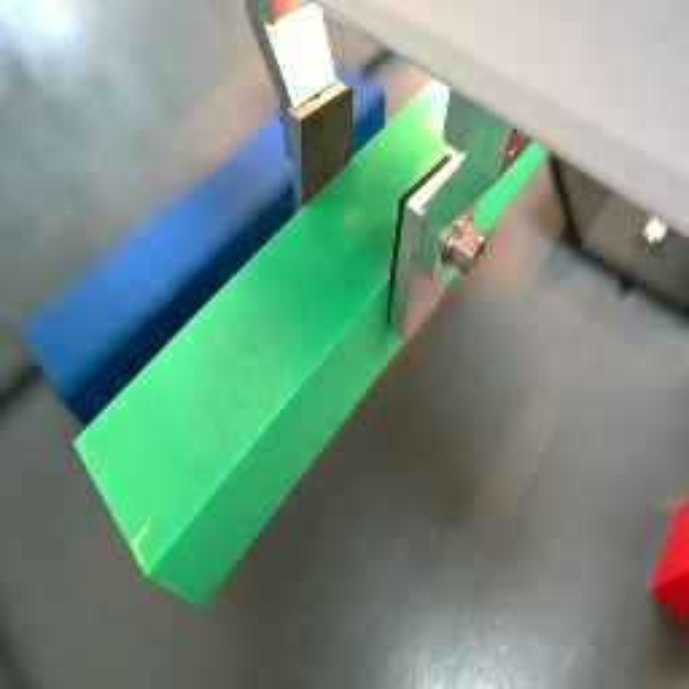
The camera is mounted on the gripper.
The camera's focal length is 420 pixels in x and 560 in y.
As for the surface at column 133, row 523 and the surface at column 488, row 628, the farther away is the surface at column 488, row 628.
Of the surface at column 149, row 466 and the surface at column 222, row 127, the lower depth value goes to the surface at column 149, row 466.
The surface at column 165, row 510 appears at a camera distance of 11.5 cm.
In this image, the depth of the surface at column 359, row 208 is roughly 15.9 cm.
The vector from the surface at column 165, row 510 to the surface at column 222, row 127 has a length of 19.2 cm.
